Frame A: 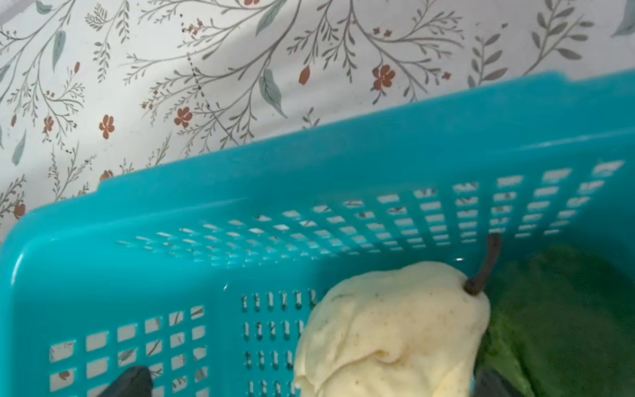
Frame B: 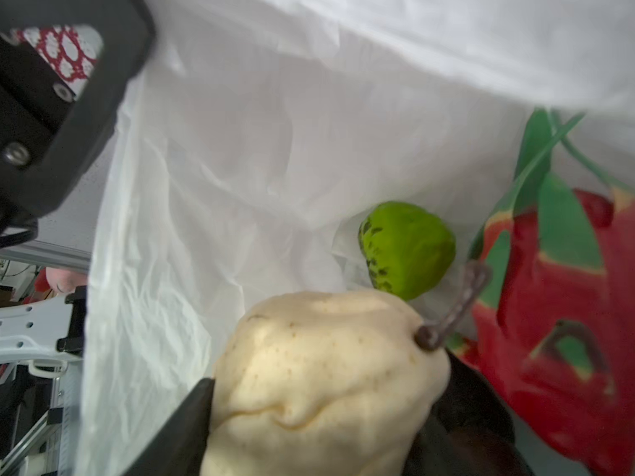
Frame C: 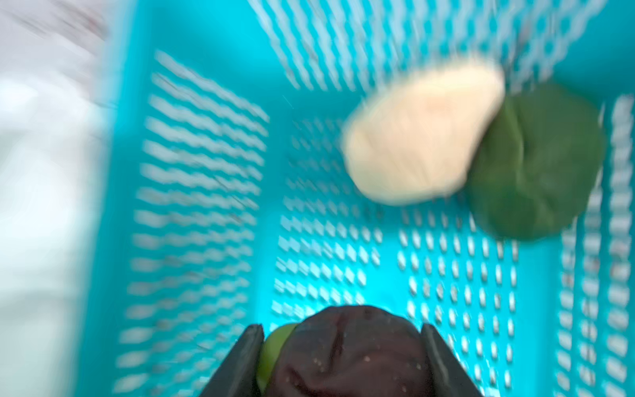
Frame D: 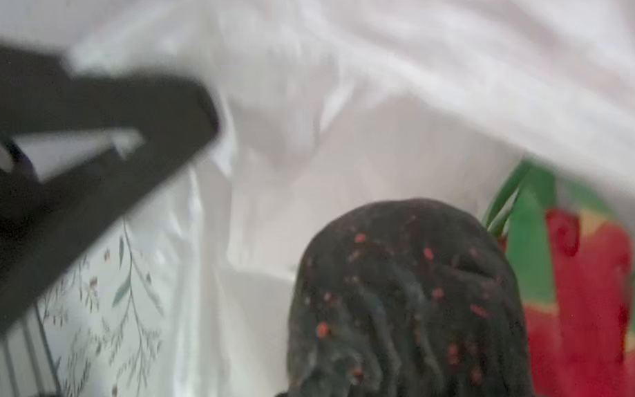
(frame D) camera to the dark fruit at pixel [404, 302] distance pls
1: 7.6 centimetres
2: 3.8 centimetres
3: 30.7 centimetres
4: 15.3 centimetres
1: 7.6 centimetres
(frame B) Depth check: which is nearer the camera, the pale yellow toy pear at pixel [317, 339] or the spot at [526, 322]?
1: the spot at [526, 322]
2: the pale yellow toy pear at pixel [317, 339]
2: the pale yellow toy pear at pixel [317, 339]
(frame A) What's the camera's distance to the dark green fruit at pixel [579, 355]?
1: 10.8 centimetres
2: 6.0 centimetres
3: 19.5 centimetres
1: 10.8 centimetres
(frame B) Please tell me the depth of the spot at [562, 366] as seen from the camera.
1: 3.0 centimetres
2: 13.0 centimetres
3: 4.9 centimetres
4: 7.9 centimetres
2: 13.0 centimetres
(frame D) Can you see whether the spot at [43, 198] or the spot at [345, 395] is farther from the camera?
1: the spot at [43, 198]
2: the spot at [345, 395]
1: the spot at [43, 198]
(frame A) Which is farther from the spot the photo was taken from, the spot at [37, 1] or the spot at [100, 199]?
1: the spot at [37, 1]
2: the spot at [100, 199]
1: the spot at [37, 1]
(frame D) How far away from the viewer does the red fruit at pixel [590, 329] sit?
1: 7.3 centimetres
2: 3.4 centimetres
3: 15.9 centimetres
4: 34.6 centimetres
3: 15.9 centimetres
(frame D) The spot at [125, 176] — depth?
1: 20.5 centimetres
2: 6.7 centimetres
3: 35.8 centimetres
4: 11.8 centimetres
4: 11.8 centimetres
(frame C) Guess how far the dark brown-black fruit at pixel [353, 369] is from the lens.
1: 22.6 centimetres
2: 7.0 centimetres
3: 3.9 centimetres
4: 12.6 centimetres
2: 7.0 centimetres
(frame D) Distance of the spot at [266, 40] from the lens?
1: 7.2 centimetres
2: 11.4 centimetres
2: 11.4 centimetres
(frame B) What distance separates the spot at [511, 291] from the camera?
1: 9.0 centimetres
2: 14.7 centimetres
2: 14.7 centimetres
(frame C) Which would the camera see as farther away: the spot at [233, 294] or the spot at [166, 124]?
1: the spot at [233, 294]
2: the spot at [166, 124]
1: the spot at [233, 294]
